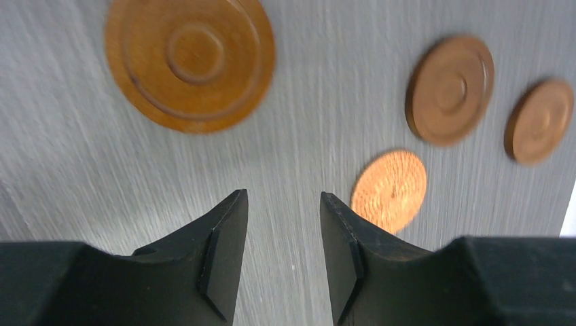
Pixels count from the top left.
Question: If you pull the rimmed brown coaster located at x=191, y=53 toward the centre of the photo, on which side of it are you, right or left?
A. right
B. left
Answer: A.

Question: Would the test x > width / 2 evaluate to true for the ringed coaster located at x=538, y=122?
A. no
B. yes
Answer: B.

